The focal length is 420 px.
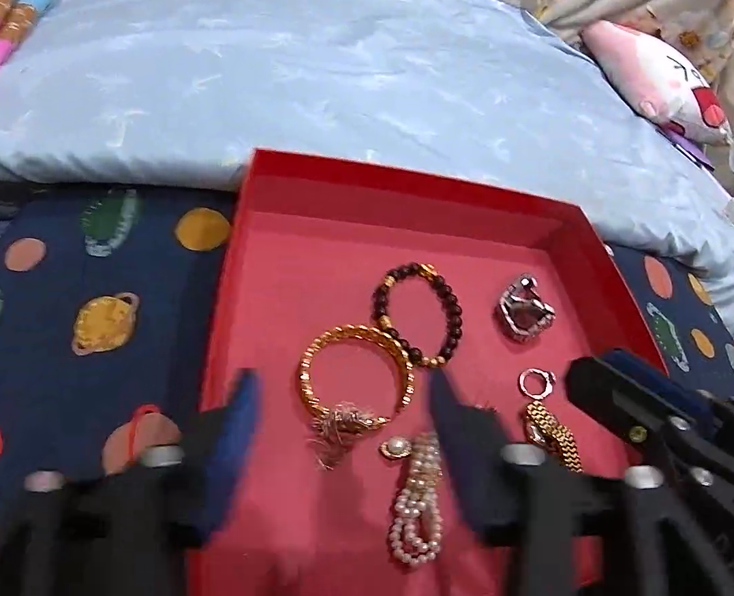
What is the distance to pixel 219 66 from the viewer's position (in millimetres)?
318

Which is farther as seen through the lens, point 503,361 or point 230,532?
point 503,361

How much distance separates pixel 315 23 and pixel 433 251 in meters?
0.39

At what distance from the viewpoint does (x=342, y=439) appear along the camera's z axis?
0.18 metres

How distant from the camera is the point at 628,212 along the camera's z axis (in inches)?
13.70

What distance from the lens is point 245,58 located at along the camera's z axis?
0.34m

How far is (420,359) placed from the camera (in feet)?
0.73

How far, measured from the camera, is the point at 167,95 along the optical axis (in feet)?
0.89

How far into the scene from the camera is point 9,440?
0.14 m

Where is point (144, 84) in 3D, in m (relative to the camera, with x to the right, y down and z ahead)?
(-0.179, -0.170, 0.272)

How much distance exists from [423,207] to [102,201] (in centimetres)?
22.2

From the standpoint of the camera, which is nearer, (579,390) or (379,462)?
(579,390)

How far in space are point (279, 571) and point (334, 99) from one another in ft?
1.10

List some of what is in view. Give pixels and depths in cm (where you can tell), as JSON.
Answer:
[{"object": "silver ring", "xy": [534, 383]}, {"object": "light blue quilt", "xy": [308, 62], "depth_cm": 36.4}, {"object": "navy planet-print sheet", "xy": [69, 334], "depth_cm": 18.1}, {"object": "gold bangle", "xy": [357, 377]}, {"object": "pearl strand", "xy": [417, 505]}, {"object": "dark bead bracelet", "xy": [418, 314]}]

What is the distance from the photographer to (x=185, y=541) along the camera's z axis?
64 mm

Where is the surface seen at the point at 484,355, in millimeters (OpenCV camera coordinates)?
(69, 34, 240)

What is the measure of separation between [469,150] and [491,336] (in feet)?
0.55

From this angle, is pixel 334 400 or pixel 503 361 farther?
pixel 503 361
